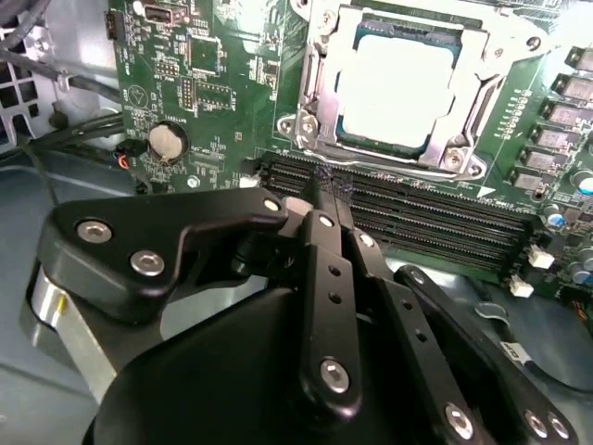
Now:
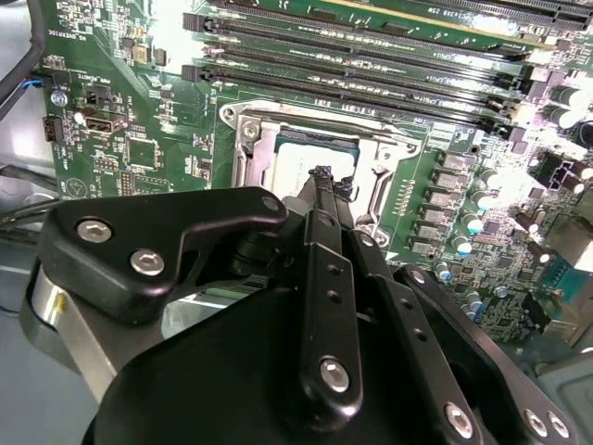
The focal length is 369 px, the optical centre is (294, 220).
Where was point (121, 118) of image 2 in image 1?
[183, 9]
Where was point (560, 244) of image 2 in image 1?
out of view
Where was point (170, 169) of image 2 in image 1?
[233, 73]
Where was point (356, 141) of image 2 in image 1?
[458, 34]
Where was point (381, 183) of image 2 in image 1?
[485, 92]
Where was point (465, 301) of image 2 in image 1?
[576, 258]
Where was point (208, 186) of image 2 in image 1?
[274, 96]
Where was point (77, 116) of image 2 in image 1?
[136, 5]
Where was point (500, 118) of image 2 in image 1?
out of view
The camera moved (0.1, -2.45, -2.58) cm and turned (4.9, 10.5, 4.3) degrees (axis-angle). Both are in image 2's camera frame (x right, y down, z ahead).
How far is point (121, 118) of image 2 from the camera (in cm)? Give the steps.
Match in image 1: (183, 9)
Lens distortion: small
Corrected for the turn = (183, 9) rotated by (-4.9, -10.5, -4.3) degrees = (96, 46)
Disparity in y = 46 - 118 = -72 px
Pixels from centre = 46 - 220 = -174 px
Depth = (focal length · move down - pixels from centre · move ahead) / disparity = (369 · (-2.45) - (-174) · (-2.58)) / (-72) = (-904.05 - 448.92) / (-72) = -1352.97 / (-72) = 18.8 cm
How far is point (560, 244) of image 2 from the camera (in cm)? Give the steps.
Match in image 1: out of view, so can't triangulate
Depth ≈ 19.5 cm
